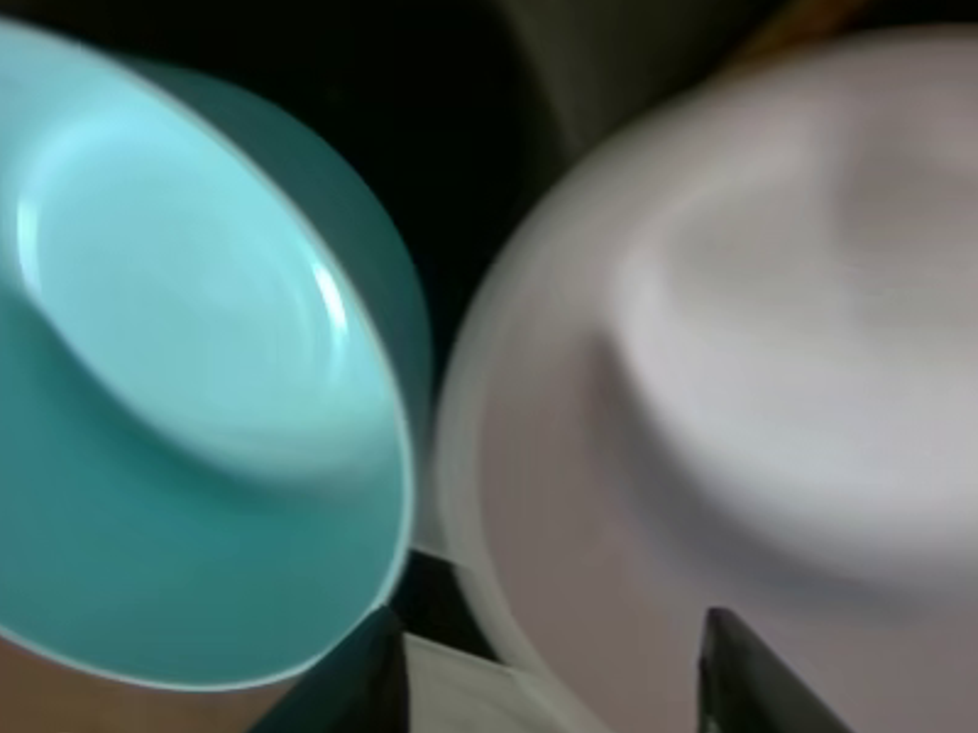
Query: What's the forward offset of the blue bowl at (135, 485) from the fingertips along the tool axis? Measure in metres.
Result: About 0.081 metres
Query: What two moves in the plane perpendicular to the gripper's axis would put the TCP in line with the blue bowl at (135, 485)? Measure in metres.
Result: Left by 0.093 metres and down by 0.024 metres
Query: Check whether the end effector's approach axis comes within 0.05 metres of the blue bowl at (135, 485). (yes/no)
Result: No
